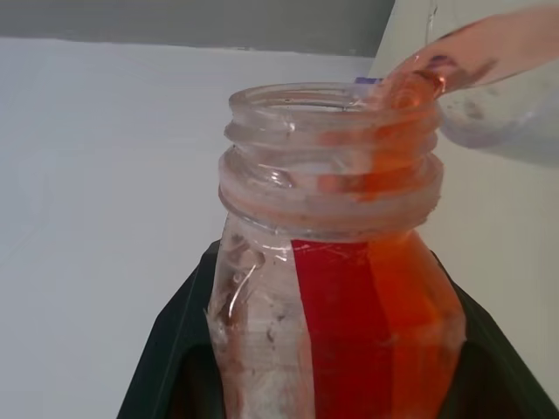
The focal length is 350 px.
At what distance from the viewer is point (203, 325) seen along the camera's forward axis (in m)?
0.07

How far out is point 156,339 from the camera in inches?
2.62
